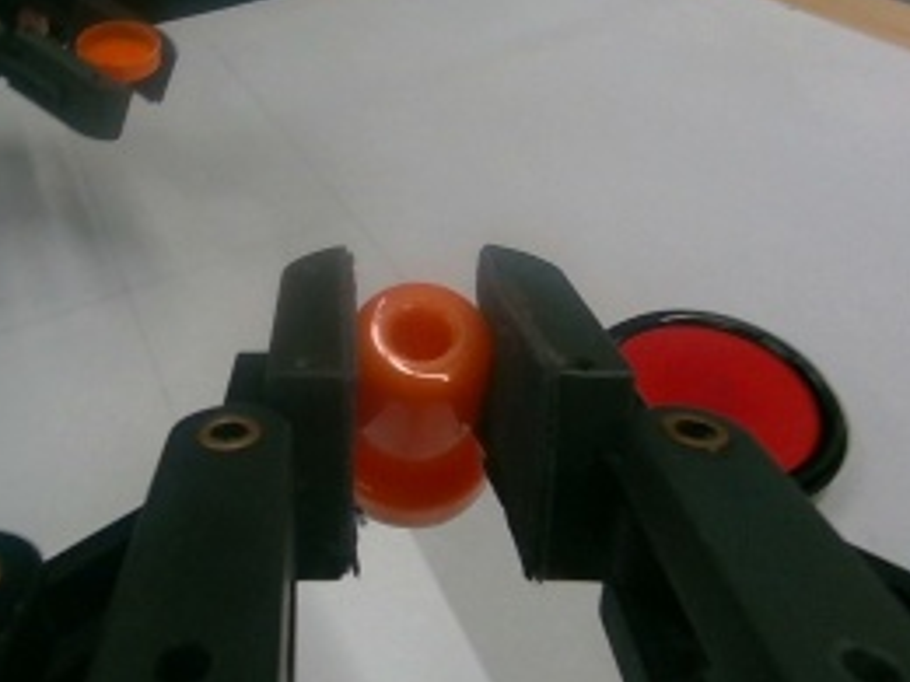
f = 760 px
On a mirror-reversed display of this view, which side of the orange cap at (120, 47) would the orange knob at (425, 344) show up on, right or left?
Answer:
left
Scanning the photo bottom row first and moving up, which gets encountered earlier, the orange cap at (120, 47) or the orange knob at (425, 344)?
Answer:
the orange knob
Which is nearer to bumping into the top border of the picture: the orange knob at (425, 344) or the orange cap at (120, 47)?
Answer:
the orange cap
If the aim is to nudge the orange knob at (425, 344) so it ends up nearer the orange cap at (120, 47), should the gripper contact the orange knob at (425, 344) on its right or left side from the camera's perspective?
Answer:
right
